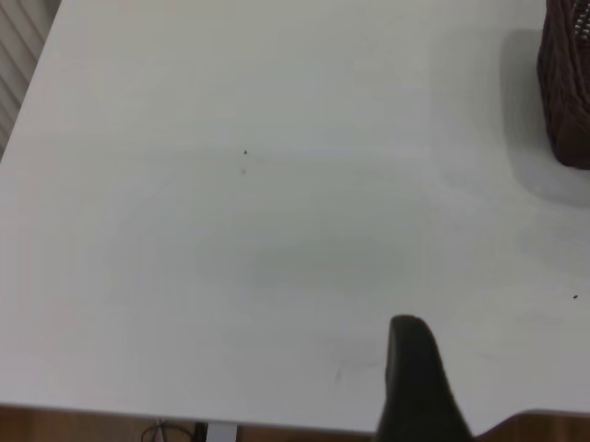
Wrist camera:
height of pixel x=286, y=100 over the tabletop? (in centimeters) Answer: 0.0cm
